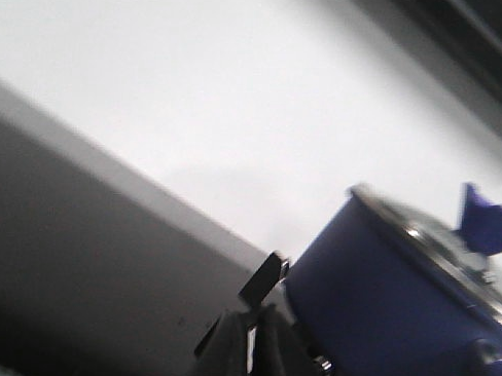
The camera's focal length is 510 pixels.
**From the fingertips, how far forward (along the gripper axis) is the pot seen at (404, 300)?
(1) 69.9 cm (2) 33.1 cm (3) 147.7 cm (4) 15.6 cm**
4

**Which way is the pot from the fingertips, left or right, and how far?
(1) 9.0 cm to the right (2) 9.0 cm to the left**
1

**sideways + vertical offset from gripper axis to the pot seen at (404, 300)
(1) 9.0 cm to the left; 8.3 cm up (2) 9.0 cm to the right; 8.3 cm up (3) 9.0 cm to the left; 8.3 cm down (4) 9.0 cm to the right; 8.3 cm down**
4

